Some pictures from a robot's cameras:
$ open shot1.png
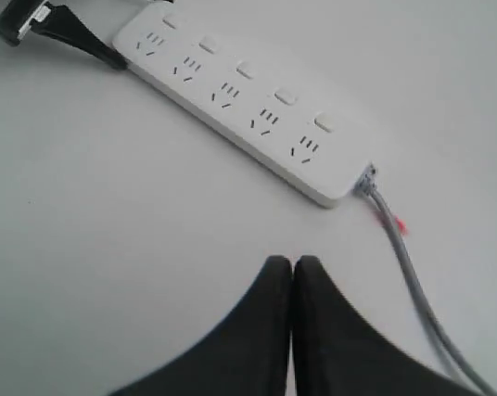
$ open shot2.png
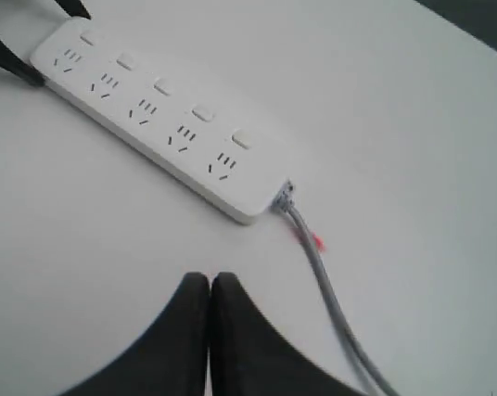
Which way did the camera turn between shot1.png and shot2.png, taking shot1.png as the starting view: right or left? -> right
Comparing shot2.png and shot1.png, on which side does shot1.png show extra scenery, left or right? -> left
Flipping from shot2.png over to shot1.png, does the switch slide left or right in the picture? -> right
